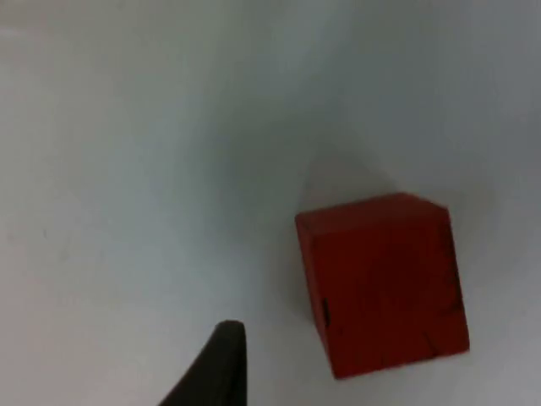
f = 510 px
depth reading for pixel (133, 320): 8.8 inches
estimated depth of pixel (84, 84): 8.3 inches
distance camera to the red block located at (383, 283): 6.8 inches
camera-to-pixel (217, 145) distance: 8.6 inches
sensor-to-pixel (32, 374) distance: 8.8 inches
